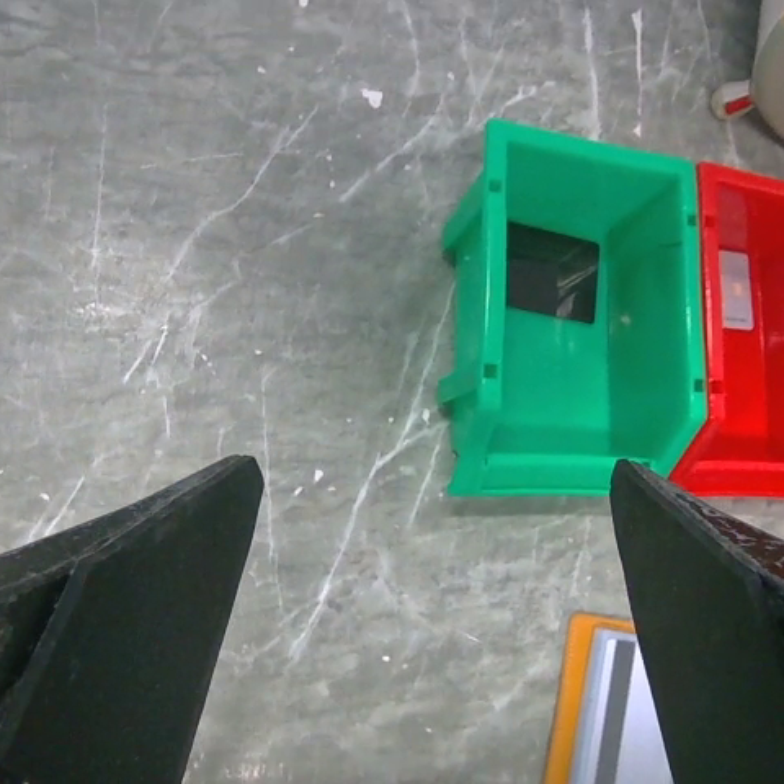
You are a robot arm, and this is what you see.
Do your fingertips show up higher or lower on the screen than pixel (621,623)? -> Higher.
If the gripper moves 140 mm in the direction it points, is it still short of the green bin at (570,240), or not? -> Yes.
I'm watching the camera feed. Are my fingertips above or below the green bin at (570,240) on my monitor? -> Below.
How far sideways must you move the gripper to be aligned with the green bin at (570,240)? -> Right 6.5 cm.
